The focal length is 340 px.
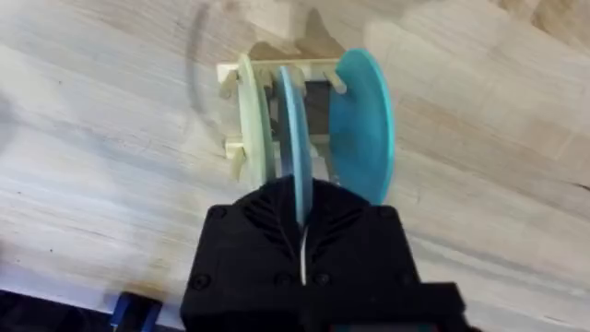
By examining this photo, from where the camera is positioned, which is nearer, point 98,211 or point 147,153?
point 147,153

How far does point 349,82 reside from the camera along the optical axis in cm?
23.6

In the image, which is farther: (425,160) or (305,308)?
(425,160)

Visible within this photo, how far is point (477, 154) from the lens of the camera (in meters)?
0.331

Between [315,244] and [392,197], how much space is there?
0.217 meters

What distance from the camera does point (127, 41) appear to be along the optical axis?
10.50 inches

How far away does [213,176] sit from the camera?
32.3 cm

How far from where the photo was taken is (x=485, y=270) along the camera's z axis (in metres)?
0.399

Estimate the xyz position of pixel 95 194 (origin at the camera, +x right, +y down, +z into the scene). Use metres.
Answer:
(-0.195, 0.032, 0.323)

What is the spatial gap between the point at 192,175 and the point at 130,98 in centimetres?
8.6

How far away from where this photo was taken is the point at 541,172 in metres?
0.345

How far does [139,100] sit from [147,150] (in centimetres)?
4.7

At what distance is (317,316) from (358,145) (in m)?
0.144

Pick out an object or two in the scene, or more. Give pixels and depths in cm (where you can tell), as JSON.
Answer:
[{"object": "small dish rack", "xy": [276, 78]}, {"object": "cream plate", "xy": [251, 120], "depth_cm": 19.6}, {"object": "teal plate", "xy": [362, 124], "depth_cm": 22.3}, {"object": "light blue plate", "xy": [295, 138], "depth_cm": 17.0}]

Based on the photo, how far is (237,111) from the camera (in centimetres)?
29.7

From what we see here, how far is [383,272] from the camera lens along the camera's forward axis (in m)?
0.132

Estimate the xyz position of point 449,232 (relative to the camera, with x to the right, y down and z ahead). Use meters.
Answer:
(0.166, 0.079, 0.371)

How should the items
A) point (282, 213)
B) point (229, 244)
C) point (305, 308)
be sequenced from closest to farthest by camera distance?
point (305, 308) → point (229, 244) → point (282, 213)
